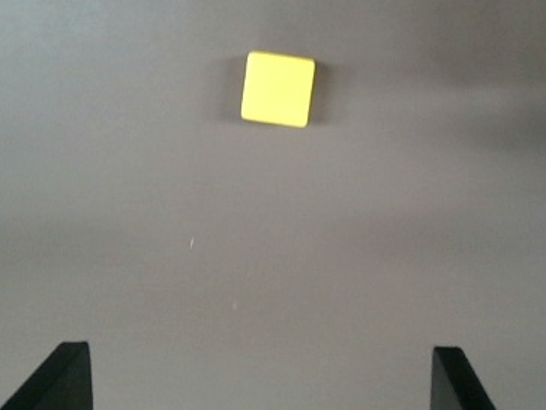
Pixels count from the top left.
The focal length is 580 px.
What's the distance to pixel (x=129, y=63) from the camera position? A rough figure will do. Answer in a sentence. In camera coordinates, pixel (x=129, y=63) has a depth of 474 millimeters.
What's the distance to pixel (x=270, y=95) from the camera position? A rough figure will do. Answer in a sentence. In camera coordinates, pixel (x=270, y=95) has a depth of 428 millimeters.
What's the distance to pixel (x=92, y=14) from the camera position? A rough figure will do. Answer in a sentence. In camera coordinates, pixel (x=92, y=14) has a depth of 465 millimeters.
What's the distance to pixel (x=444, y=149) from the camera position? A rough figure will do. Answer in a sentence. In camera coordinates, pixel (x=444, y=149) has a depth of 479 millimeters.
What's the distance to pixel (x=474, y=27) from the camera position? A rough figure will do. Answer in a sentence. In camera coordinates, pixel (x=474, y=27) has a depth of 452 millimeters.
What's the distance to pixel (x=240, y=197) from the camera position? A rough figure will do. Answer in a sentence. In camera coordinates, pixel (x=240, y=197) has a depth of 499 millimeters.
